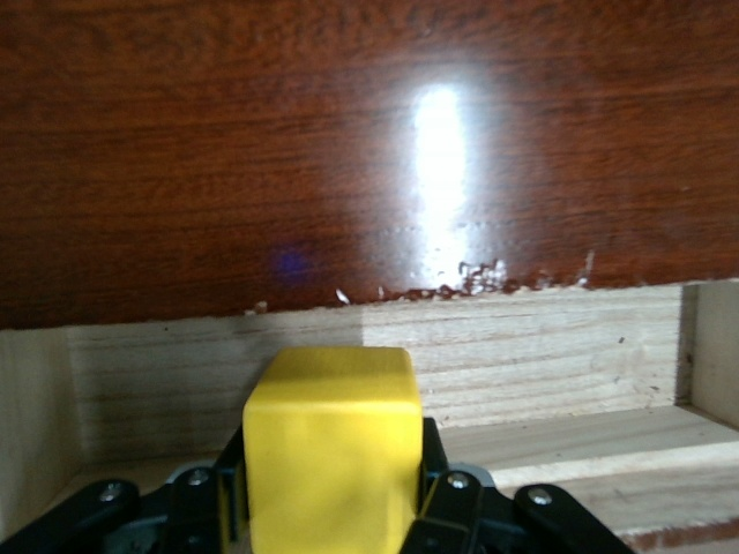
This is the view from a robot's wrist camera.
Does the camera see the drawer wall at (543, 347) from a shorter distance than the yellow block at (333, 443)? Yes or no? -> No.
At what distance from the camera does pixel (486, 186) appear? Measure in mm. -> The camera is 121 mm from pixel (486, 186).
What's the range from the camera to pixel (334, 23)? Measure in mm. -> Its depth is about 113 mm.
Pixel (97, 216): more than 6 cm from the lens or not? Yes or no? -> Yes.
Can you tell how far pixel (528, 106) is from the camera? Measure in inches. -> The camera is 4.8 in from pixel (528, 106).
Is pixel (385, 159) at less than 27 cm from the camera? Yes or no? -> Yes.
